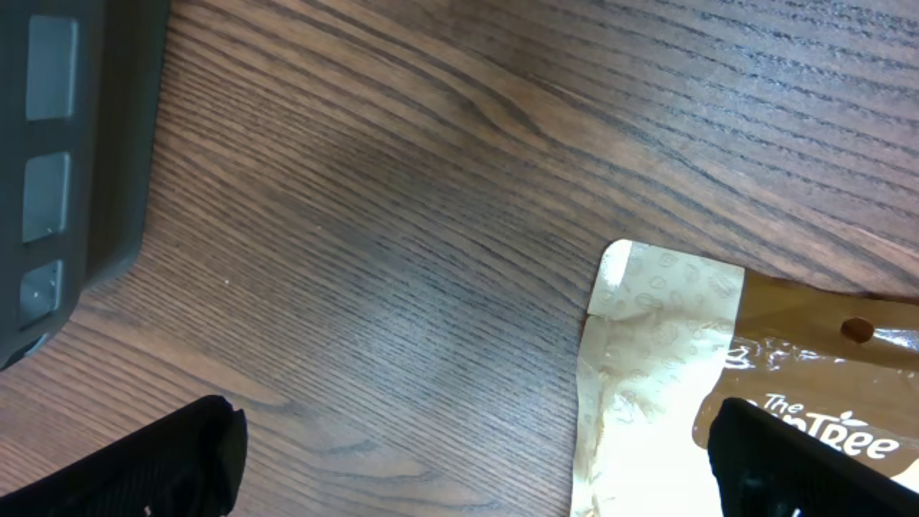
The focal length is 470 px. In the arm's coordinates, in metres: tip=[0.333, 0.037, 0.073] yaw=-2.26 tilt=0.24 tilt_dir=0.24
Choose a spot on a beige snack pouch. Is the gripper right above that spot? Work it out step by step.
Beige snack pouch: at (707, 332)
Going straight down, the gripper lands at: (501, 283)
Error right in the picture ≈ 0.071 m
Error up in the picture ≈ -0.010 m
Picture right, in the arm's axes = (cos(yaw), sin(yaw)) = (cos(-2.26), sin(-2.26)) = (-0.636, -0.772)
Picture up, in the arm's axes = (-sin(yaw), cos(yaw)) = (0.772, -0.636)
Move = error right × picture right + error up × picture up = 0.071 × (-0.636, -0.772) + (-0.010) × (0.772, -0.636) = (-0.053, -0.048) m
Target = tip + move = (0.333, 0.037) + (-0.053, -0.048) = (0.280, -0.011) m
Distance to move = √((-0.053)² + (-0.048)²) = 0.072 m
Lined up (within 0.02 m)? 0.072 ≥ 0.02, so no
